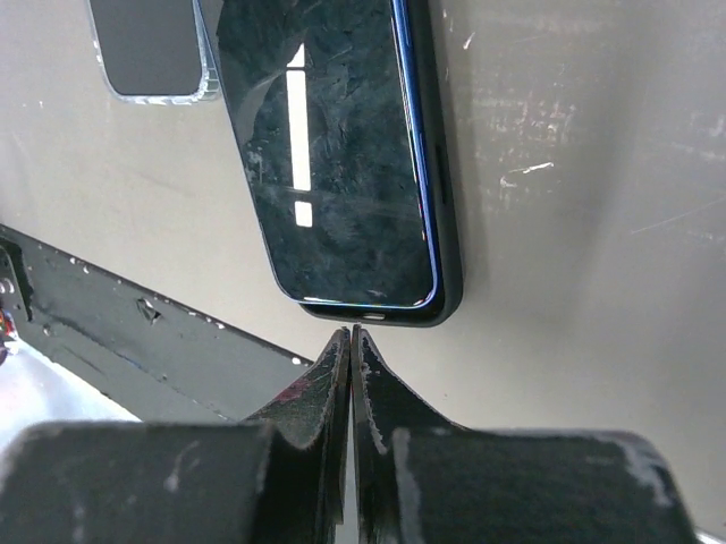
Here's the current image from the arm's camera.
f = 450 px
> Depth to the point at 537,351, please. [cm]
15.5
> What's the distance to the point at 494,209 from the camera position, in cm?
14.5
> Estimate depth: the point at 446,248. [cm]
14.8
